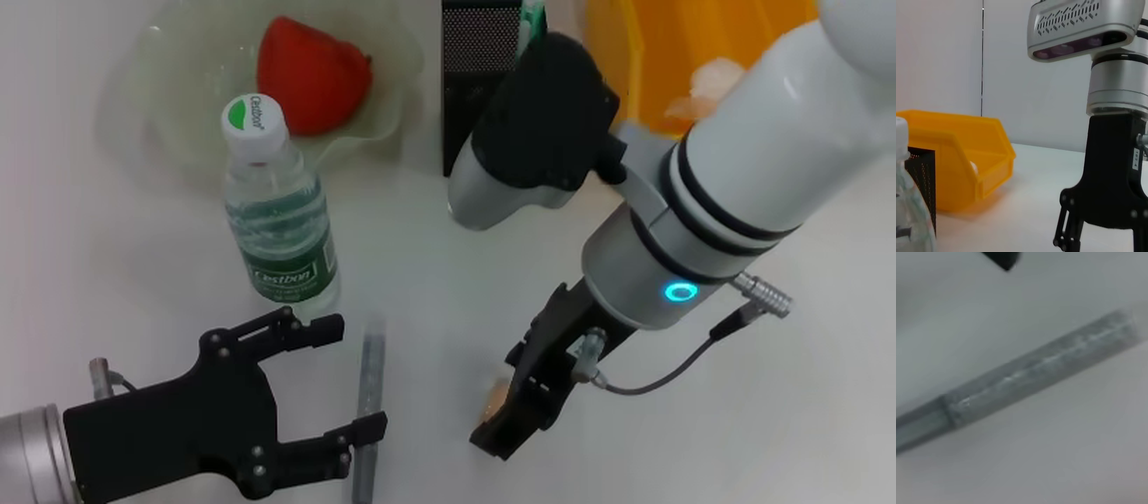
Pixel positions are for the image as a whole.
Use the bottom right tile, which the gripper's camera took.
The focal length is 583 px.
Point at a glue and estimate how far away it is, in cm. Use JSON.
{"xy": [1017, 380], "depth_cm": 22.7}
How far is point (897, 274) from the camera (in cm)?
26.5
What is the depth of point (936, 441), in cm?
23.3
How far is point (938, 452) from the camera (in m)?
0.232
